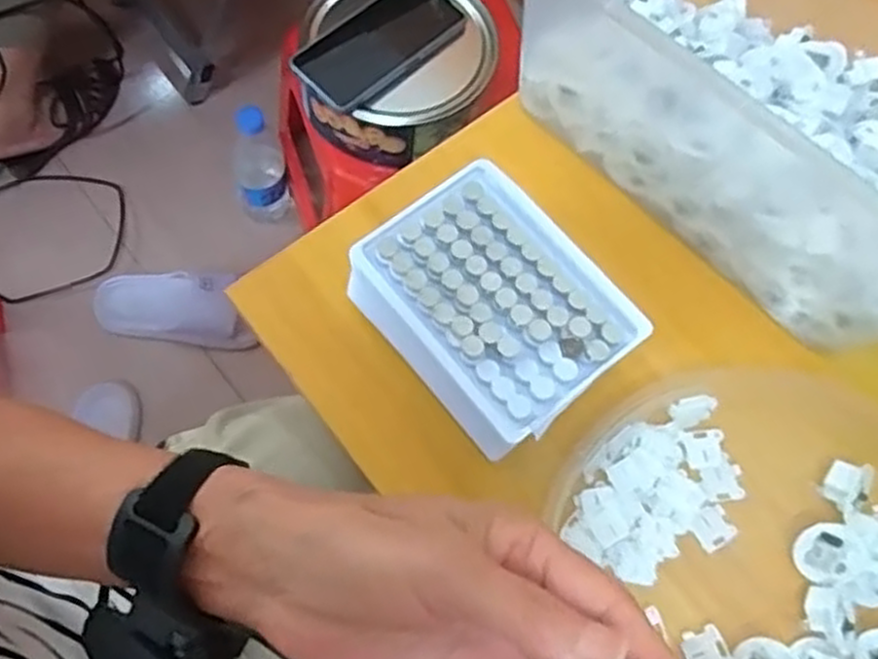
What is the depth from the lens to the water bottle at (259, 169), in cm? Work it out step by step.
Opposite edges: (248, 105), (268, 221)
True size across the line of sight: about 14.2 cm
Size in the image = sqrt((268 - 248)^2 + (221 - 105)^2) = 118 px
Focal length: about 780 px
Depth = focal length * true size / size in the image = 780 * 14.2 / 118 = 93.9 cm
